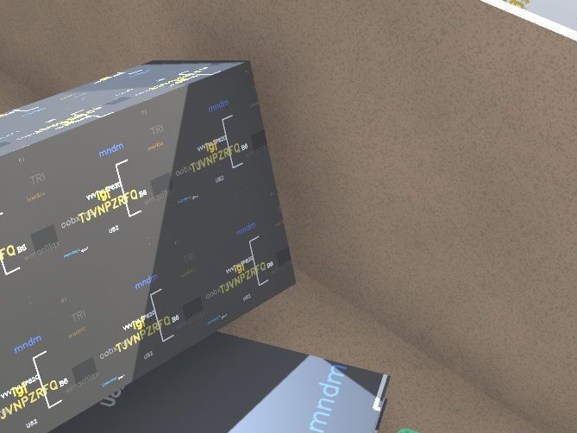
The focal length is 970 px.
depth to point (475, 245) ... 35.7 cm.
depth to point (191, 331) ... 37.1 cm.
depth to point (72, 254) ... 33.0 cm.
depth to point (3, 234) ... 31.1 cm.
